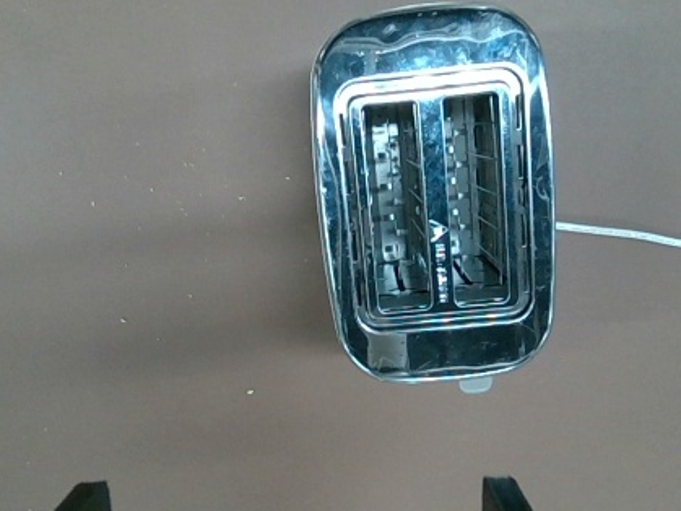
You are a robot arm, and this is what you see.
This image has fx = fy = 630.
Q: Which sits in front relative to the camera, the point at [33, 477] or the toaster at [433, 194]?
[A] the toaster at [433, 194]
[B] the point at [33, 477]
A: [A]
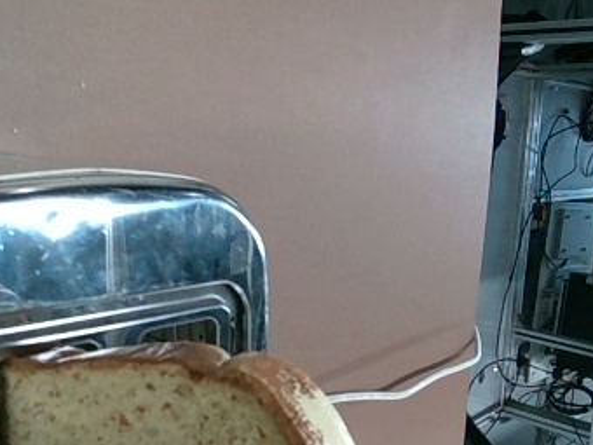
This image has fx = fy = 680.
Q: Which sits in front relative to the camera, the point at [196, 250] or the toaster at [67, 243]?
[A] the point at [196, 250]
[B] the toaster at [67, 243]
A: [B]
